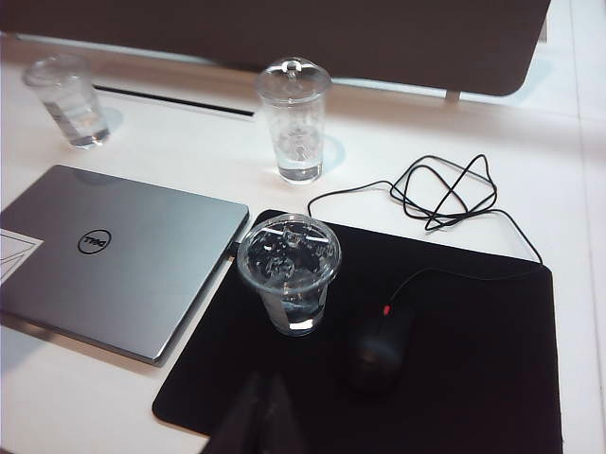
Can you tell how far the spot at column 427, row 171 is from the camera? 25 inches
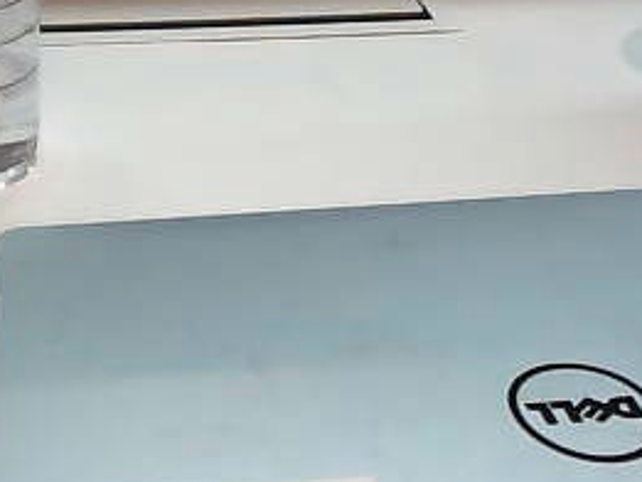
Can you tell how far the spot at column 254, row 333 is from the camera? 13 inches
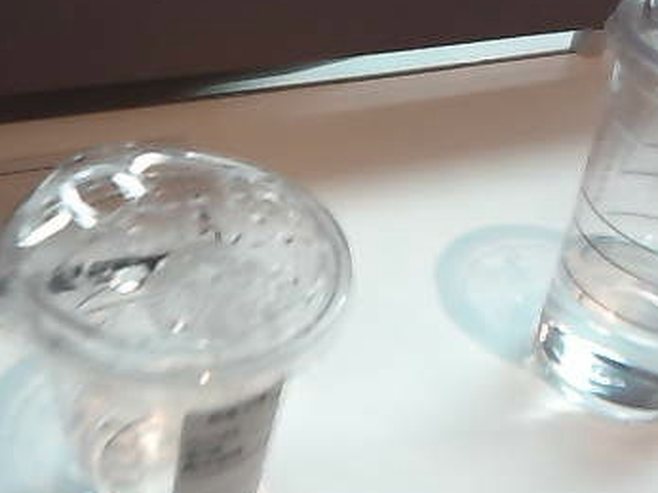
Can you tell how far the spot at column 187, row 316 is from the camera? 8 inches
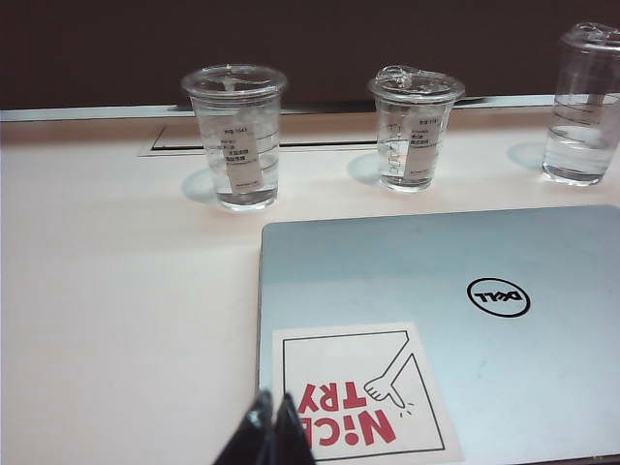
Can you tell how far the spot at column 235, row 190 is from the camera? 17 inches
